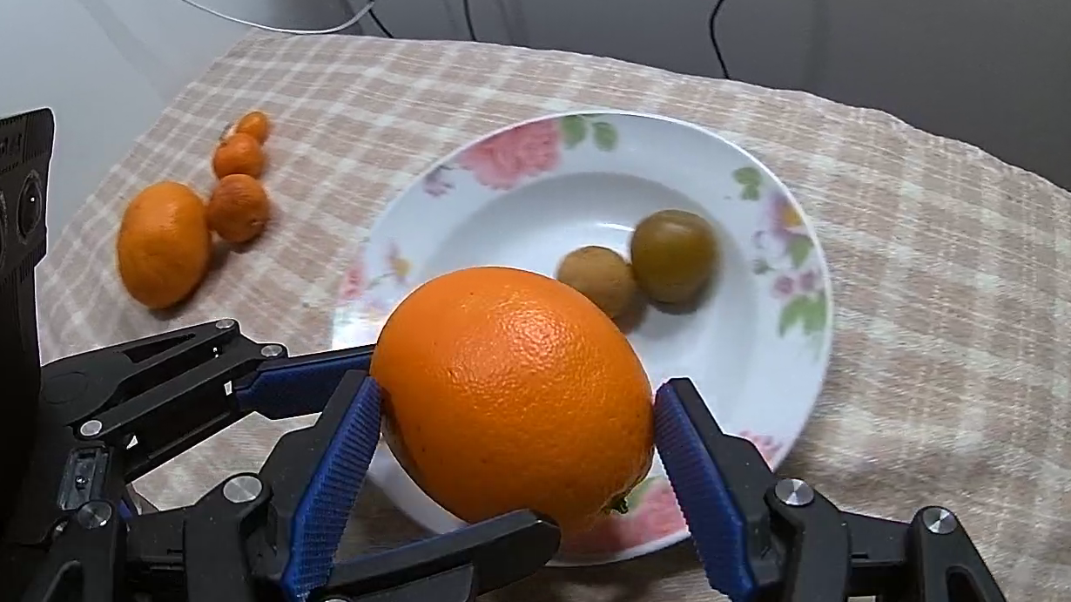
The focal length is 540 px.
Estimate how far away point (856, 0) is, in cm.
30.3
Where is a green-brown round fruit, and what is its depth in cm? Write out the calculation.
Pixel: (670, 246)
Edges: (673, 209), (673, 303)
Span in the image = 303 - 209 = 94 px
Real span: about 3.4 cm
Depth = focal length * real span / span in the image = 540 * 3.4 / 94 = 19.5 cm
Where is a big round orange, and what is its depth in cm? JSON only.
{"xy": [162, 238], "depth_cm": 24.8}
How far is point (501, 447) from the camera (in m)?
0.10
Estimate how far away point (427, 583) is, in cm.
8.2
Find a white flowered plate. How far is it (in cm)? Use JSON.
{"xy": [535, 191], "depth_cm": 23.1}
